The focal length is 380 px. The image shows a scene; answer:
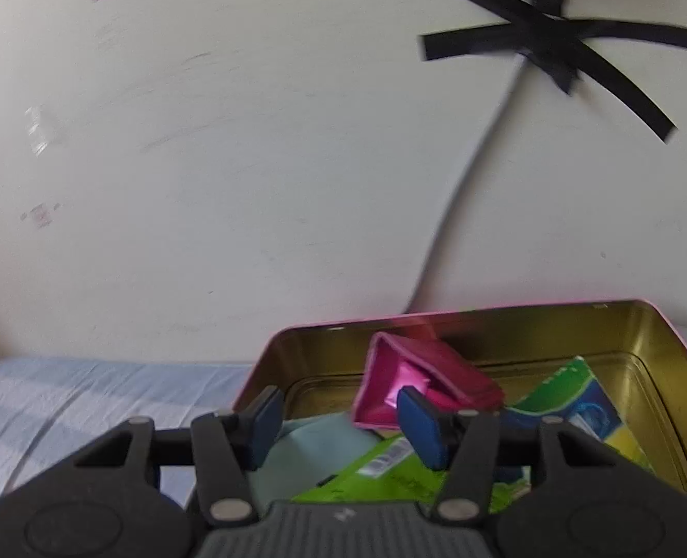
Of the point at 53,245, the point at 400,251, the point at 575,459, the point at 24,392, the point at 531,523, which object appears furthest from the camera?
the point at 24,392

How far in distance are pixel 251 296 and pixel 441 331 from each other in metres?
0.162

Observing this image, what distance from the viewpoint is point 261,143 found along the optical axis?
25.4 centimetres

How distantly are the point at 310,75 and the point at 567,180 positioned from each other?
186 mm

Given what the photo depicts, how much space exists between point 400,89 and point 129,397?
40.9 centimetres

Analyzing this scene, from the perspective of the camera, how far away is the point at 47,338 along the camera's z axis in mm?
444

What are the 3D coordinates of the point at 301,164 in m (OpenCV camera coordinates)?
(-0.029, -0.080, 0.258)

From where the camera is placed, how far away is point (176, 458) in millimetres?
80

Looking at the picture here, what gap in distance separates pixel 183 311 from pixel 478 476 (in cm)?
34.3

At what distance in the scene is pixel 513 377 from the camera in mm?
273

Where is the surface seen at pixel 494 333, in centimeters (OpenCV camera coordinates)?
(10.8, 3.8, 26.0)

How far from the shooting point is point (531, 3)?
6.61 inches

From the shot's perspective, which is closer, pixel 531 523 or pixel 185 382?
pixel 531 523

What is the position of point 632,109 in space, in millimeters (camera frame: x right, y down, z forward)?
(195, -120, 187)

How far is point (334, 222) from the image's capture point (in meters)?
0.278

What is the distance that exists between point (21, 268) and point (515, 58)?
569 mm

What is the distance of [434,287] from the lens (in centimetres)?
29.2

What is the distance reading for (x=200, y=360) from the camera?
38.8 centimetres

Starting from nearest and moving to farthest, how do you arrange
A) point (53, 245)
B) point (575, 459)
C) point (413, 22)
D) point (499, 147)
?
1. point (575, 459)
2. point (413, 22)
3. point (499, 147)
4. point (53, 245)

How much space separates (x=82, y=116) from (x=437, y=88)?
0.940 feet

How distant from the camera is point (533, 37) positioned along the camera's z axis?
0.592 feet

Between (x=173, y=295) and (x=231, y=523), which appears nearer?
(x=231, y=523)

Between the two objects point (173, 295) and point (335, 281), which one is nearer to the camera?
point (335, 281)
